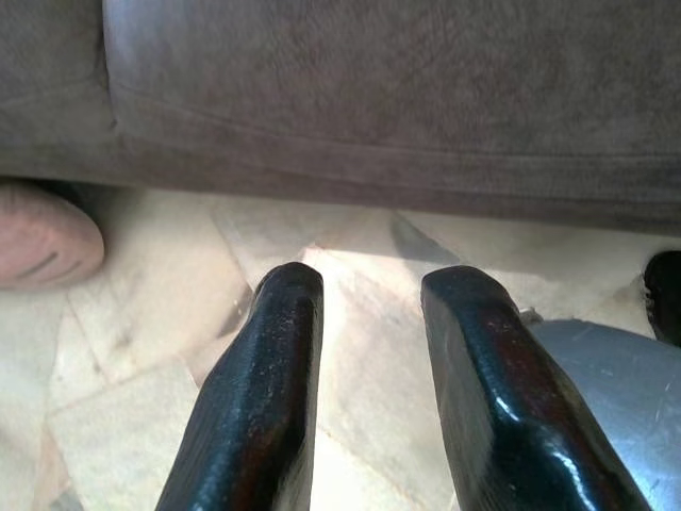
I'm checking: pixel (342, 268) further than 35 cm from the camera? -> yep
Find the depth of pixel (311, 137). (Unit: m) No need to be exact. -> around 0.28 m
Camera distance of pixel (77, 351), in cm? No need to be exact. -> around 76 cm
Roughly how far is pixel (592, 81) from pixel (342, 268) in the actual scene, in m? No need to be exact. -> around 0.49 m
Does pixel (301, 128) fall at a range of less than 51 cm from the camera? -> yep
